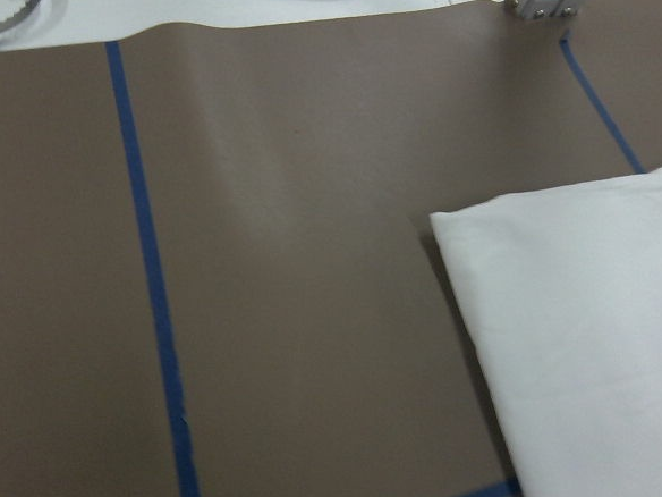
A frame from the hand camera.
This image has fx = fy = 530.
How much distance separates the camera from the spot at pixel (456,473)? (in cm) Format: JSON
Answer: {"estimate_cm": 30.7}
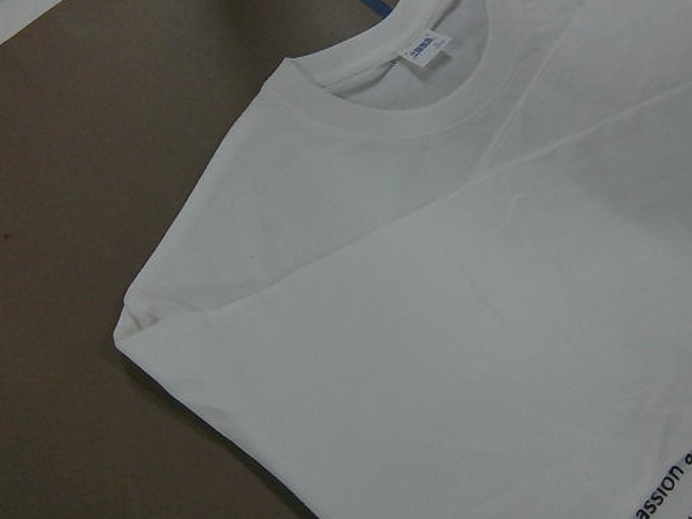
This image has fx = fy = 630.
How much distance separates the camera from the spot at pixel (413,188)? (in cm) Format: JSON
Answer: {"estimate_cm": 38.5}
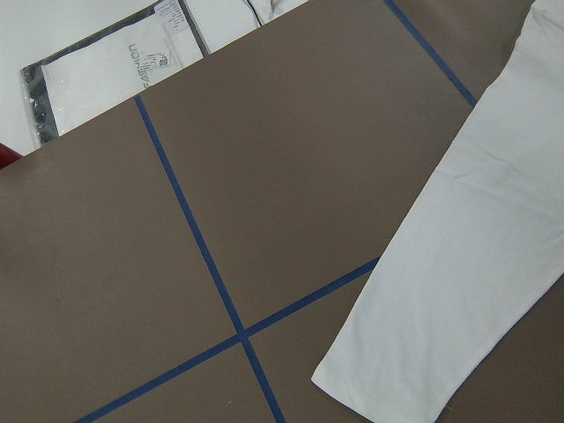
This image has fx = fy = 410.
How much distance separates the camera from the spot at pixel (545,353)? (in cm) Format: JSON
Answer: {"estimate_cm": 43.2}
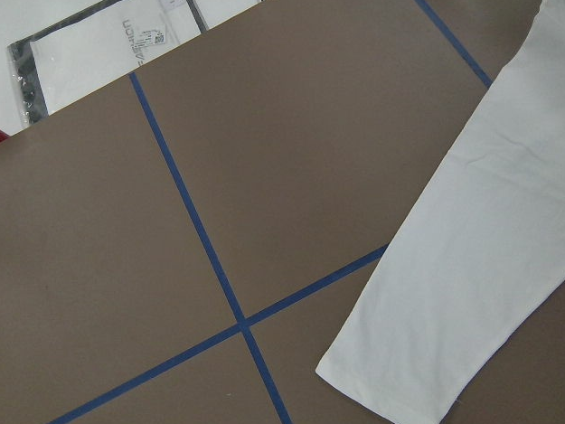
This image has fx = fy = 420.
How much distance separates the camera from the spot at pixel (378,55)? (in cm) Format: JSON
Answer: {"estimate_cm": 55.7}
